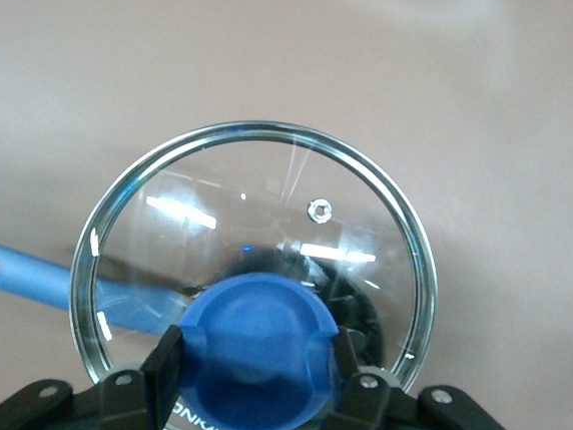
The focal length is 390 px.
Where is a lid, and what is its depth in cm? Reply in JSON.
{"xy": [230, 200], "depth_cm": 20.4}
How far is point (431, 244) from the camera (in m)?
0.409
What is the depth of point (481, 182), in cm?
40.8
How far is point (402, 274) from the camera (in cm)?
19.4
